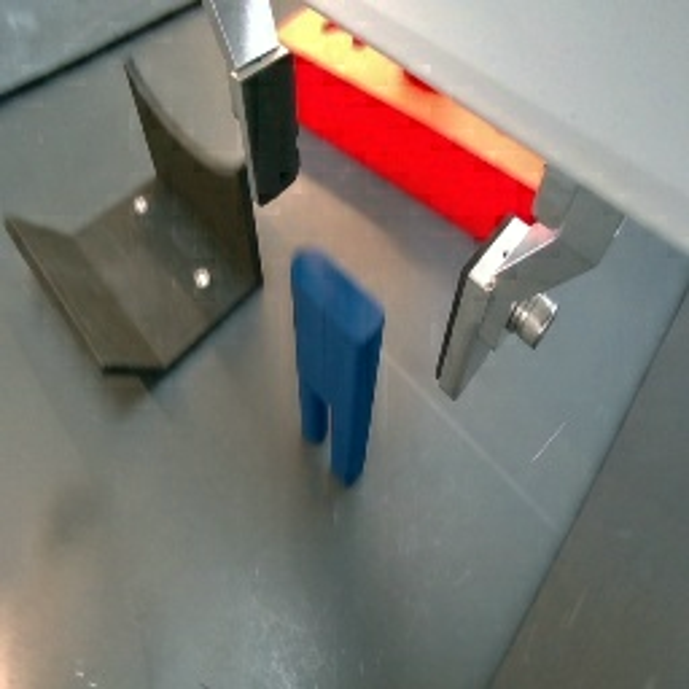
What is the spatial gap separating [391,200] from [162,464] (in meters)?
0.214

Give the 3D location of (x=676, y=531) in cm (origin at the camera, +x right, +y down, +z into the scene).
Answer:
(14.6, 6.0, 17.8)

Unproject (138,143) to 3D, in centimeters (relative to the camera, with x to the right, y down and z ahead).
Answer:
(-16.7, -12.7, 35.1)

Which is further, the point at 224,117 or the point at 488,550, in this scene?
the point at 224,117

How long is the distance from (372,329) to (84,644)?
17.3 centimetres

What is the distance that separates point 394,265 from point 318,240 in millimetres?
56

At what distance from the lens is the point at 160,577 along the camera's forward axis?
0.204 m

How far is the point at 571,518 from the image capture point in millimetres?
220

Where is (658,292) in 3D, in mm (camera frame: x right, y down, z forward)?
(223, -27, 288)

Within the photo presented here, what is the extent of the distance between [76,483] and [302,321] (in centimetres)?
15.2

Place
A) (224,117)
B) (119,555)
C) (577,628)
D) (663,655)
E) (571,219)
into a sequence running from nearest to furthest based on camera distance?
1. (571,219)
2. (663,655)
3. (577,628)
4. (119,555)
5. (224,117)

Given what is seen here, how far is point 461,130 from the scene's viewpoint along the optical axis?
28.1 centimetres

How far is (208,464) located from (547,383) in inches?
7.99

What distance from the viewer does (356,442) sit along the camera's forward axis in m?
0.194

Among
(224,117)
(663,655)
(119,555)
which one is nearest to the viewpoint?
(663,655)

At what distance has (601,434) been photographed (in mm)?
241

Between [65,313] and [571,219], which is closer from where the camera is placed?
[571,219]

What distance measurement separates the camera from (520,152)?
0.273m

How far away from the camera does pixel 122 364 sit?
8.74 inches

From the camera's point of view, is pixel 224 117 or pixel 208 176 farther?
pixel 224 117

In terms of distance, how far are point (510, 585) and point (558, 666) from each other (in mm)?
37

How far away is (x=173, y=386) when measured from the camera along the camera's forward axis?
0.251m

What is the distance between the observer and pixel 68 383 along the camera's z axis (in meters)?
0.250
